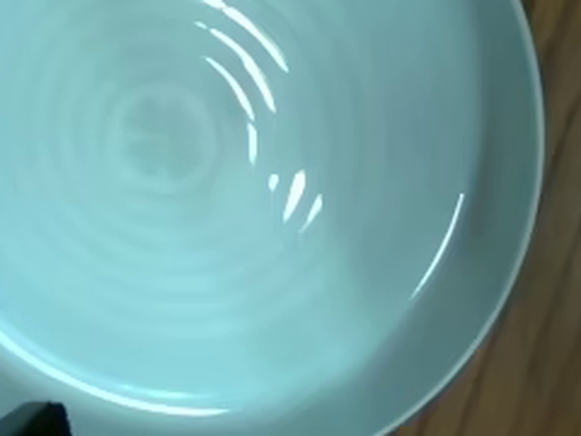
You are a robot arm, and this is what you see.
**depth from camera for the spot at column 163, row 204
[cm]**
21.3 cm.

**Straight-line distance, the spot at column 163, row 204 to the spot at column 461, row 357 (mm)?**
88 mm.

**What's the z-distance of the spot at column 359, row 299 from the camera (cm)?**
21.4 cm.

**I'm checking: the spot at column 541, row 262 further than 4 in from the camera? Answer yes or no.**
Yes.

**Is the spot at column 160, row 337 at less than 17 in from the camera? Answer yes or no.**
Yes.

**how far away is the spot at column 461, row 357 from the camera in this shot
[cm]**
20.4 cm.

